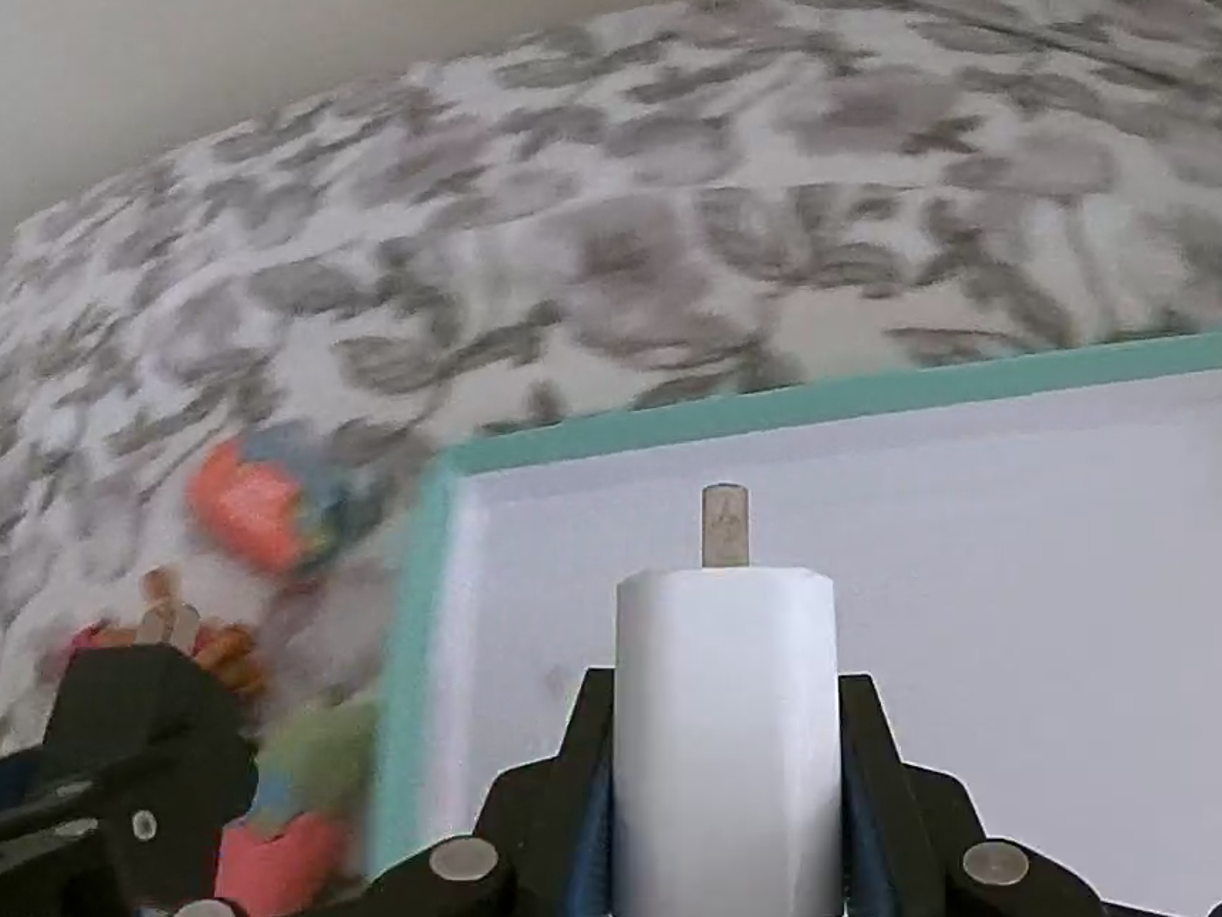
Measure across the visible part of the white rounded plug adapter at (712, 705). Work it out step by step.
Physical span ≈ 2.5 cm
Endpoints: (614, 705), (839, 705)
Apparent span = 839 − 614 = 225 px
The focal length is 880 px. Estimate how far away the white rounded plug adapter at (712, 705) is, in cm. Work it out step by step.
Depth = focal length × physical span / apparent span = 880 × 2.5 / 225 = 9.8 cm
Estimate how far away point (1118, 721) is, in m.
0.192
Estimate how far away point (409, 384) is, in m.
0.306
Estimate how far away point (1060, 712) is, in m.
0.197
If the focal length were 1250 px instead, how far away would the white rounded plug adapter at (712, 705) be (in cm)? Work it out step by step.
Depth = focal length × physical span / apparent span = 1250 × 2.5 / 225 = 13.9 cm
